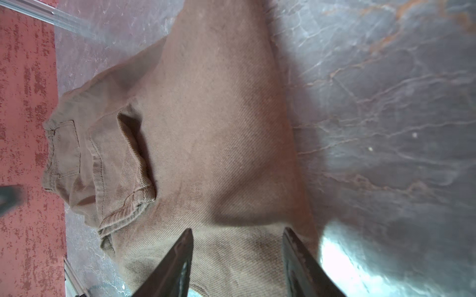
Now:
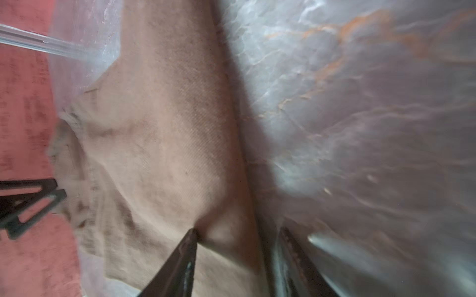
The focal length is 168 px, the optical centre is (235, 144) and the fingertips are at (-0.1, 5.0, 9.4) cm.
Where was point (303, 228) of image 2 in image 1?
[342, 184]
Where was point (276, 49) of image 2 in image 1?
[333, 24]
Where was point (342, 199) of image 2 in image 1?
[385, 155]
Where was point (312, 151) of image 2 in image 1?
[360, 114]
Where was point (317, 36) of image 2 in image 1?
[376, 13]
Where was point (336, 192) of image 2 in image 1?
[380, 150]
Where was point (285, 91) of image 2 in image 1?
[338, 62]
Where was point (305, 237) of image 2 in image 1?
[344, 193]
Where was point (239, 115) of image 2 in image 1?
[286, 84]
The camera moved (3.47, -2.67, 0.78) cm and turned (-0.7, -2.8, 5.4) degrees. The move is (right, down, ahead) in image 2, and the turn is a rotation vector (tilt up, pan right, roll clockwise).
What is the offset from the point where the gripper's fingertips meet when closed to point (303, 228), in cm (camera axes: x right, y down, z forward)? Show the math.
In image 1: (342, 184)
Lens distortion: small
With the camera's turn undone = (342, 184) rotated by (0.7, 2.8, -5.4) degrees = (357, 172)
Parallax in y = 172 - 228 = -56 px
Pixels from centre = 172 - 144 = 28 px
Depth = (focal length · move down - pixels from centre · move ahead) / parallax = (168 · (-2.67) - 28 · 0.78) / (-56) = (-448.56 - 21.84) / (-56) = -470.4 / (-56) = 8.4 cm
Right of the camera ≈ 3.4 cm
Down from the camera ≈ 4.0 cm
From the fingertips = (right, down, depth) - fingertips = (3.4, 4.0, 8.4) - (-0.1, 5.0, 9.4) = (3.5, -1.0, -1.0) cm
Between the fingers? maybe
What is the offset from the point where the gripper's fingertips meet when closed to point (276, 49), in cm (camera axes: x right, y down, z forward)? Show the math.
In image 1: (333, 24)
Lens distortion: small
With the camera's turn undone = (333, 24) rotated by (0.7, 2.8, -5.4) degrees = (333, 8)
Parallax in x = 333 - 276 = 57 px
Pixels from centre = 333 - 235 = 98 px
Depth = (focal length · move right - pixels from centre · move ahead) / parallax = (168 · 3.47 - 98 · 0.78) / 57 = (582.96 - 76.44) / 57 = 506.52 / 57 = 8.9 cm
Right of the camera ≈ 2.2 cm
Down from the camera ≈ -4.7 cm
From the fingertips = (right, down, depth) - fingertips = (2.2, -4.7, 8.9) - (-0.1, 5.0, 9.4) = (2.3, -9.7, -0.5) cm
Between the fingers? no
